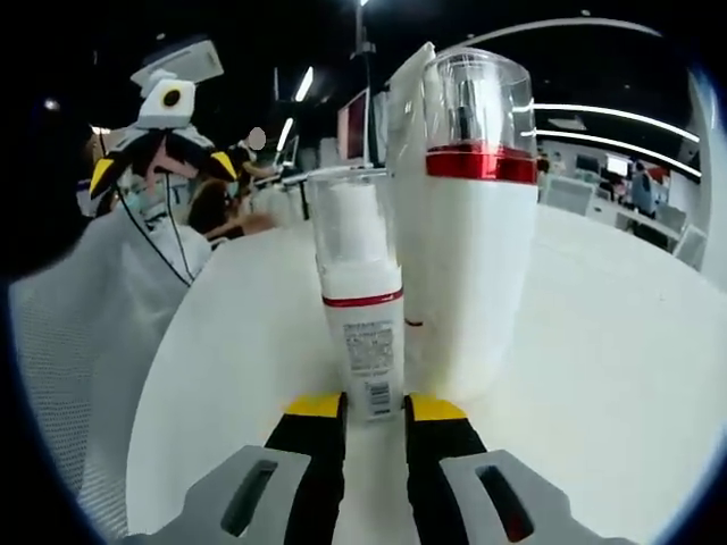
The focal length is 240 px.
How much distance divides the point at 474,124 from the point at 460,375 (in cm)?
10.4

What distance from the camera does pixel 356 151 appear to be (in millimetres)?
677

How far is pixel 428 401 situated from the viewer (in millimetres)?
95

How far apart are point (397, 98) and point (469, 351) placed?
131 mm

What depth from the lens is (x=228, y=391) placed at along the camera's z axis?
0.134 m

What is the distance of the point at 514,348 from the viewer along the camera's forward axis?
0.158 metres

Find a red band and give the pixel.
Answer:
(364, 300)

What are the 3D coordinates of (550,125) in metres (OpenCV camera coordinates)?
(3.882, -3.519, 3.448)

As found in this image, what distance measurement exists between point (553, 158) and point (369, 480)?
19.708 feet

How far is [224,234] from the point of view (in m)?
1.381

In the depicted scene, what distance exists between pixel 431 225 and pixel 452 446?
3.14 inches

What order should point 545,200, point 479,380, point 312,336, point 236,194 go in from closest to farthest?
point 479,380 < point 312,336 < point 545,200 < point 236,194

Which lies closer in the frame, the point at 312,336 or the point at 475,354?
the point at 475,354

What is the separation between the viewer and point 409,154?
100 millimetres

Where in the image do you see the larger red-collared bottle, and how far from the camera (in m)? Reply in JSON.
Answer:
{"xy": [471, 227], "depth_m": 0.072}

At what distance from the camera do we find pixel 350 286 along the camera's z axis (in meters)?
0.070

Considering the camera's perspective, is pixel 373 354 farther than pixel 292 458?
Yes

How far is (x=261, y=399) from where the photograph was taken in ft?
0.430

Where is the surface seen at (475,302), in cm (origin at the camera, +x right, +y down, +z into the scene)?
(3.6, 0.8, 8.2)
